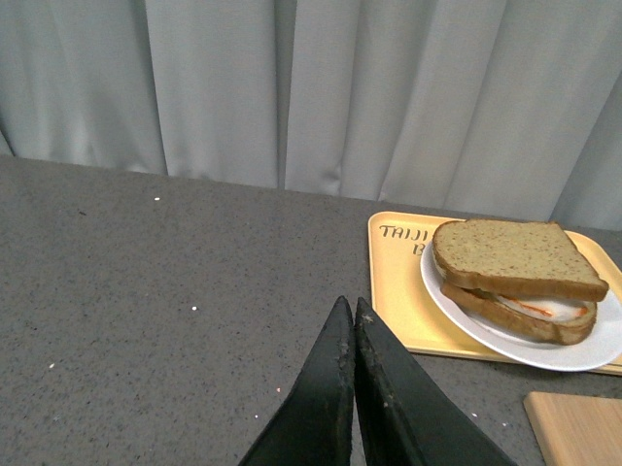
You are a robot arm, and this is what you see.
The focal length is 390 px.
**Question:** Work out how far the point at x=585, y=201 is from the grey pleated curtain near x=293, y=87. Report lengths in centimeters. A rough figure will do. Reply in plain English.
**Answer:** Measured in 3D, the distance from the point at x=585, y=201 to the grey pleated curtain near x=293, y=87 is 45cm.

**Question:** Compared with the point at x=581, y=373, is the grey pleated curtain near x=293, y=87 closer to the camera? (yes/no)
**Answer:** No

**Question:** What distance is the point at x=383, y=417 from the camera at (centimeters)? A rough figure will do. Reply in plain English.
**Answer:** The distance between the lens and the point at x=383, y=417 is 7cm.

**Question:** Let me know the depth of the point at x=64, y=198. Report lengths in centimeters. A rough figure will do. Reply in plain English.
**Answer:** The distance from the camera to the point at x=64, y=198 is 54cm.

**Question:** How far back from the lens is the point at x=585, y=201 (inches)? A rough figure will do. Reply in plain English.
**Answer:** The z-distance from the camera to the point at x=585, y=201 is 22in.

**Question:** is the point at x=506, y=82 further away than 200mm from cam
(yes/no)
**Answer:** Yes

